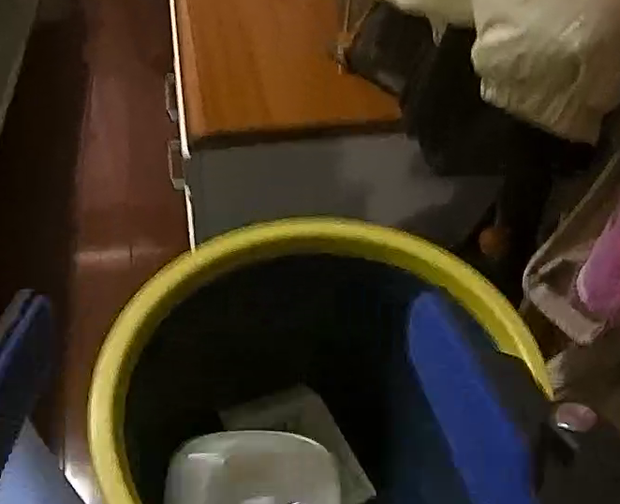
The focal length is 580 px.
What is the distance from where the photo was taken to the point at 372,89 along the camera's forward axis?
65.6 centimetres

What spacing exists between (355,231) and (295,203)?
333 mm

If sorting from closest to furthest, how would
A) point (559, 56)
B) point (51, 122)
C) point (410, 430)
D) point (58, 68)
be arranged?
point (559, 56), point (410, 430), point (51, 122), point (58, 68)

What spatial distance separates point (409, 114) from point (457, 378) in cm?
41.9

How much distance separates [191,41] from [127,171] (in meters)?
0.868

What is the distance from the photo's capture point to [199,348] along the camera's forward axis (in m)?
0.346

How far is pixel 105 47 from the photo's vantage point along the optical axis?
188.0cm

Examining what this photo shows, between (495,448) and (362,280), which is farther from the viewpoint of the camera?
(362,280)

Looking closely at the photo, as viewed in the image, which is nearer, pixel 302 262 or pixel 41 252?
pixel 302 262

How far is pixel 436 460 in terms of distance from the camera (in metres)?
0.350

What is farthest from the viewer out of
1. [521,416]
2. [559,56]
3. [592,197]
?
[592,197]

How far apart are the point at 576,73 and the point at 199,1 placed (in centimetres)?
67.1

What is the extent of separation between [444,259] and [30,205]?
131.2cm

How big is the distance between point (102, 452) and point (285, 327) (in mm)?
166

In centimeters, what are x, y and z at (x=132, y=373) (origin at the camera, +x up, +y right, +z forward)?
(-6.2, -8.6, 27.4)

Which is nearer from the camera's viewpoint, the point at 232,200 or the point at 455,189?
the point at 232,200

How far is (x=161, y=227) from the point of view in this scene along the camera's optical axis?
4.556ft

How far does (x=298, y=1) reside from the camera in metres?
0.793

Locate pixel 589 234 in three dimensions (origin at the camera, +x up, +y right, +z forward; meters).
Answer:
(0.005, 0.179, 0.337)

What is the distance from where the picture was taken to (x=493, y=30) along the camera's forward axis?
267 millimetres

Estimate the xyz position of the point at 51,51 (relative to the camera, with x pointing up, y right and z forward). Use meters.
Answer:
(0.713, -0.931, 1.839)

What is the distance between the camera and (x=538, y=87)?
0.273 m

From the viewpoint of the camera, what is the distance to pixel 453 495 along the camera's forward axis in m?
0.310
